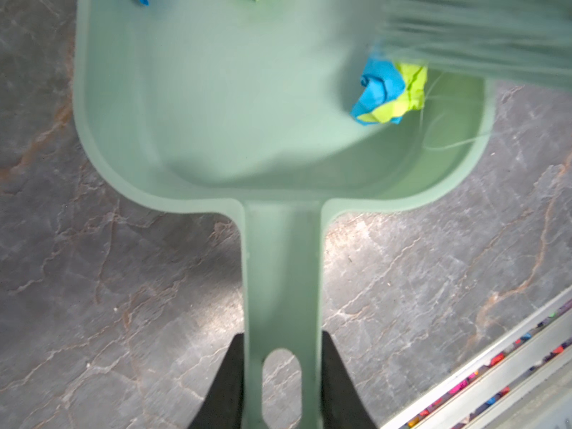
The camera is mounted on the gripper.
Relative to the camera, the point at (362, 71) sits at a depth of 112 millimetres.
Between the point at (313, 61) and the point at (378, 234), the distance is 101 millimetres.
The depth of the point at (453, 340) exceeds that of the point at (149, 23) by 78 millimetres.
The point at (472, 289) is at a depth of 178 millimetres.
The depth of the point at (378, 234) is 156 millimetres.
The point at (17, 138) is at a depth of 110 millimetres.
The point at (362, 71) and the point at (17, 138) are 167 millimetres apart.
